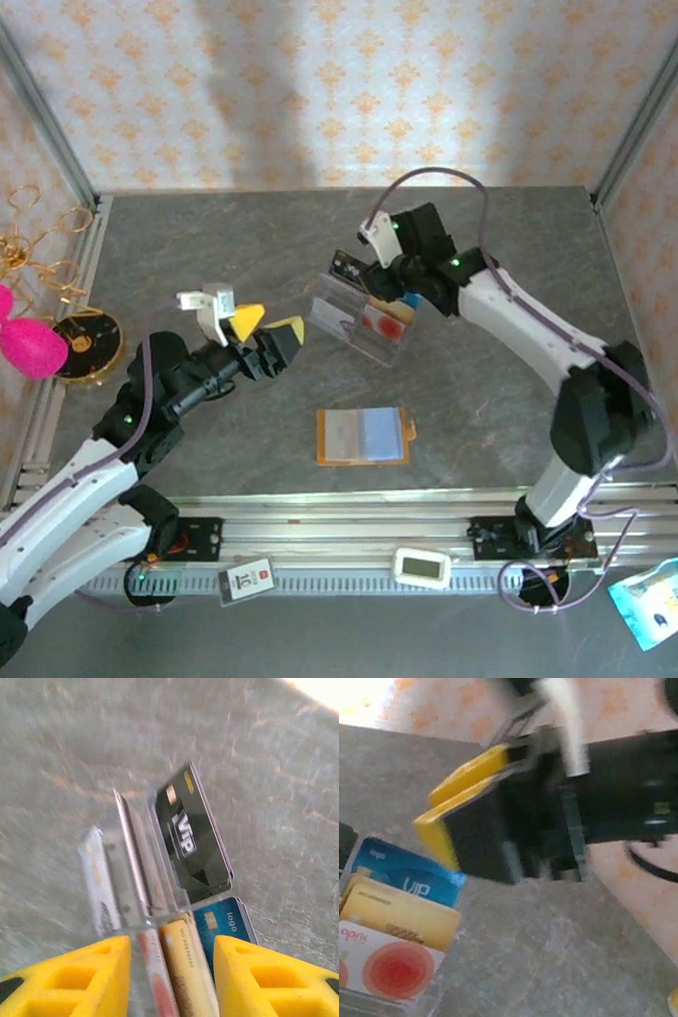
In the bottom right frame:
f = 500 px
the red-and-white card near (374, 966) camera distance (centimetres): 37.2
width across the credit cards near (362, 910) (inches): 1.3
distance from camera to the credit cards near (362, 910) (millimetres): 362
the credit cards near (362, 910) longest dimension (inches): 3.5
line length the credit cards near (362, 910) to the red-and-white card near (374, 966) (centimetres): 4.6
